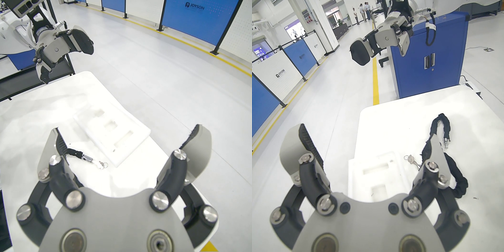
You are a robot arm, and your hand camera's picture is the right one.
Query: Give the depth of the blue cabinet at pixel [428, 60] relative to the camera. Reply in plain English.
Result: Seen from the camera, the blue cabinet at pixel [428, 60] lies at a depth of 103.6cm.
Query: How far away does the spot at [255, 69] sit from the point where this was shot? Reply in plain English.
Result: The spot at [255, 69] lies at roughly 219.8cm from the camera.
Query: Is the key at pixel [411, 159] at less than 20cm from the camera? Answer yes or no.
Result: no
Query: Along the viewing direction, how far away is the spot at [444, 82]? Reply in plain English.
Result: In this image, the depth of the spot at [444, 82] is roughly 121.8cm.
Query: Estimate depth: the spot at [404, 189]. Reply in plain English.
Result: The estimated depth of the spot at [404, 189] from the camera is 33.6cm.
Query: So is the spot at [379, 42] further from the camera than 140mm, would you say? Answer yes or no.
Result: yes
